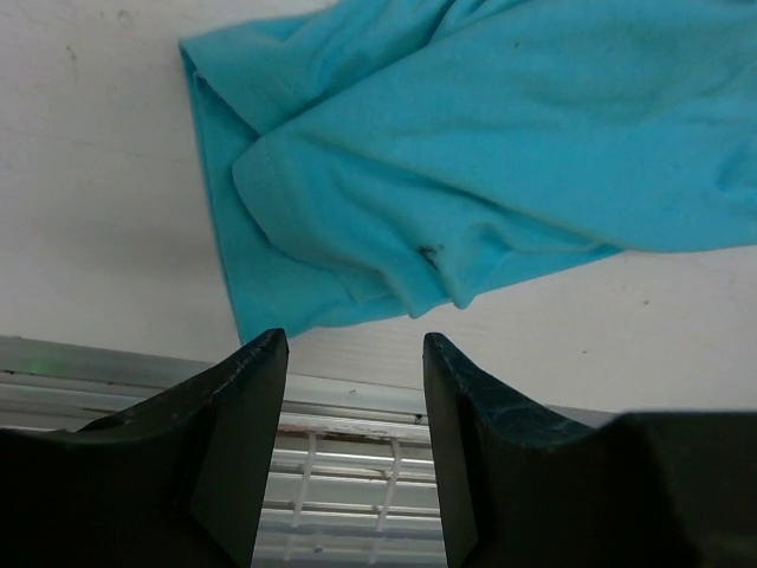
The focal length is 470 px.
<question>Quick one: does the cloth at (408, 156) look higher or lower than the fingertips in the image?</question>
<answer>Higher</answer>
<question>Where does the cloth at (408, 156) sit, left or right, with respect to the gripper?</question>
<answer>Right</answer>
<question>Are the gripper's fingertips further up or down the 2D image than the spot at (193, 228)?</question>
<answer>Down</answer>
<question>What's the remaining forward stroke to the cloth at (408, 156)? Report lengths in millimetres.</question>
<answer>Approximately 64 mm</answer>
